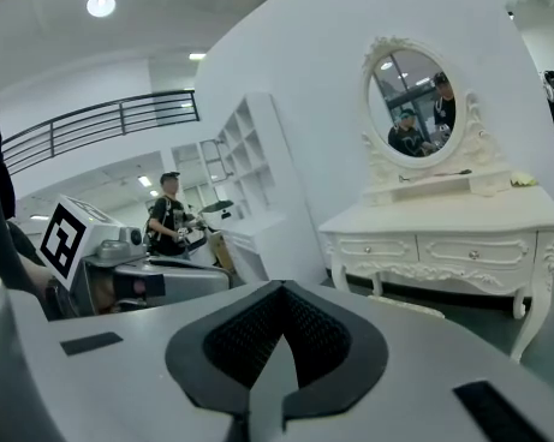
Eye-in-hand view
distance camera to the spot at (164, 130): 9 ft
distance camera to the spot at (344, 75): 3 ft
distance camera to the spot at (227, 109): 7 ft
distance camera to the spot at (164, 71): 9 ft
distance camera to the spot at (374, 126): 3 ft
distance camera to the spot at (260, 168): 5 ft
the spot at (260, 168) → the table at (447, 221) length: 5 ft
